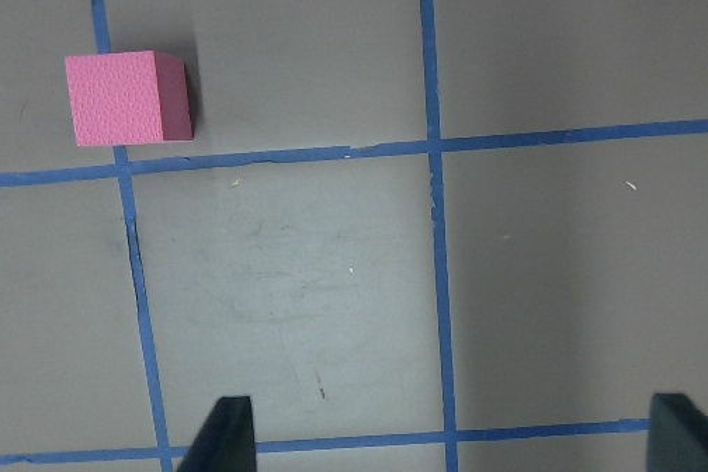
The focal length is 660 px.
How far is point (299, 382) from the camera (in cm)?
53.7
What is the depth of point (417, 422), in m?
0.541
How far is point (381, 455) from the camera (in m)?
0.548
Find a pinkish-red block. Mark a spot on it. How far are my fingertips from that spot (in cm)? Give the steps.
Where the fingertips would meet: pixel (450, 404), depth ≈ 15.9 cm
Pinkish-red block: pixel (128, 96), depth ≈ 43.6 cm
Ahead = object depth − fingertip depth = 43.6 − 15.9 = 27.7 cm
Right of the fingertips ≈ -19.4 cm
Down from the fingertips ≈ -13.7 cm
Total distance = √(ahead² + right² + down²) = √(27.7² + (-19.4)² + (-13.7)²) = 36.5 cm
